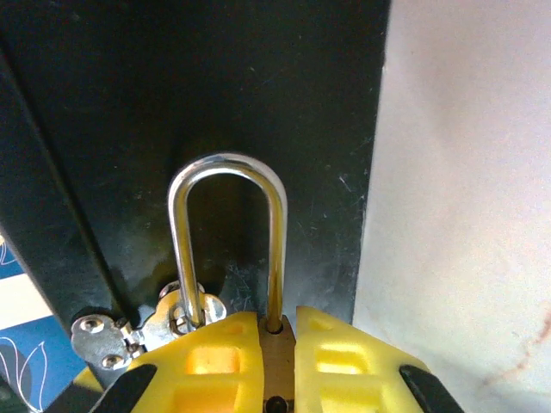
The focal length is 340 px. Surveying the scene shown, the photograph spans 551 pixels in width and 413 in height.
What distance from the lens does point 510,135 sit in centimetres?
5.0

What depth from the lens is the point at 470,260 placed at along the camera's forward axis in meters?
0.064

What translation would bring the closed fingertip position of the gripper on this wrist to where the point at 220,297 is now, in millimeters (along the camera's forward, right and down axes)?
(2, -16, -8)

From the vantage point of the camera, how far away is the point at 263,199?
0.268 ft

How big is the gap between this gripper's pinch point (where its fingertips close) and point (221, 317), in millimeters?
16

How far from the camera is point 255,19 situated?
0.197 feet

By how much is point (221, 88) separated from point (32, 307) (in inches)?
33.25

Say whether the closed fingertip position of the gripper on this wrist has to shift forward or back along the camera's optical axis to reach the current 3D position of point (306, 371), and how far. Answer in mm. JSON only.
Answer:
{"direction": "back", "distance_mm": 30}

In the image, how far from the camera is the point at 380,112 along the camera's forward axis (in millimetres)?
76

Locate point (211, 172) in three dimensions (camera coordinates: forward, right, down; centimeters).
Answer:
(6.8, -1.2, -0.7)

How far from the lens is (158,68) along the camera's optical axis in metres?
0.061

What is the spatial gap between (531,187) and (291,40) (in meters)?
0.047

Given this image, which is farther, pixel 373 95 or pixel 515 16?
pixel 373 95

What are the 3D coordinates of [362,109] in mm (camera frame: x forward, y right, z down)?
(74, 19, -21)

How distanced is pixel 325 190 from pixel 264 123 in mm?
25

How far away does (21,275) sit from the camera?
73.6 centimetres

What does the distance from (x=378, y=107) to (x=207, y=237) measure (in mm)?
51

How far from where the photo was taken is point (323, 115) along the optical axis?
73 mm

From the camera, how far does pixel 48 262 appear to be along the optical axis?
0.080 metres

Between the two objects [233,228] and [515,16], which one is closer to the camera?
[515,16]

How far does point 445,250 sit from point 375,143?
0.029m

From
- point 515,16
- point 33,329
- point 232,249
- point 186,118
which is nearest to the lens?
point 515,16

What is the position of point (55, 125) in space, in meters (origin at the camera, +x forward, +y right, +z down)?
(0.063, -0.041, -0.015)

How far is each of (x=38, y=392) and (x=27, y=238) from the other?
762 mm

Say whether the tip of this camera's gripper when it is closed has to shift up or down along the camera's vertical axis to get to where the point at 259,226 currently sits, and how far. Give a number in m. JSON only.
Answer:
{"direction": "up", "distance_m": 0.028}

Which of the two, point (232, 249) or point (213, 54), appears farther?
point (232, 249)

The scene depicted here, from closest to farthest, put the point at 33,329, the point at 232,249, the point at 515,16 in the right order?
the point at 515,16 < the point at 232,249 < the point at 33,329
